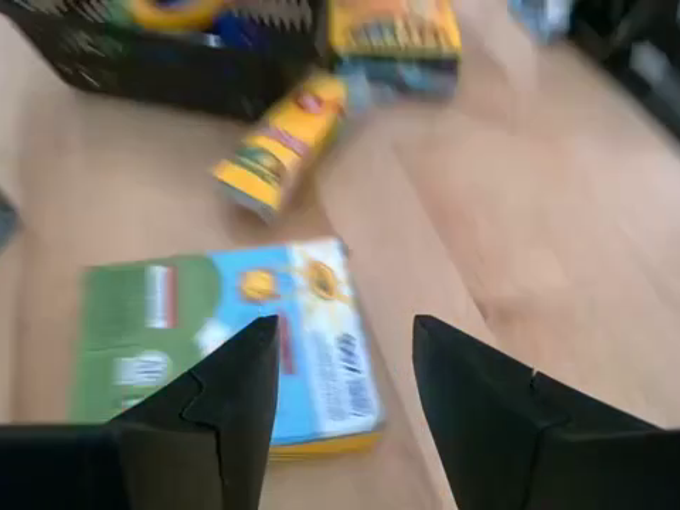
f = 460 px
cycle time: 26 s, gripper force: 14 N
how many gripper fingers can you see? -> Two fingers
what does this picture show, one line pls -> A blurry wrist-camera view of a gripper over a wooden surface with a colorful packet, yellow packages and a black basket.
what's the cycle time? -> The cycle time is 26 s.
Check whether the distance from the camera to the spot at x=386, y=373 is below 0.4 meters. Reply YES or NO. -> YES
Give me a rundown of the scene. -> A green, blue and white packet lies on a light wooden surface, near the dark gripper fingers at the bottom. Behind it are a small yellow box, another yellow package and a black basket with some items in it. The image is fairly blurry.
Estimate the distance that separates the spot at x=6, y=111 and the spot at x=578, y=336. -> 0.313 meters
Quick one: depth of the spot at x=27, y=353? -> 0.173 meters
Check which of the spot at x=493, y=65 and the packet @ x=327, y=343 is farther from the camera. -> the spot at x=493, y=65
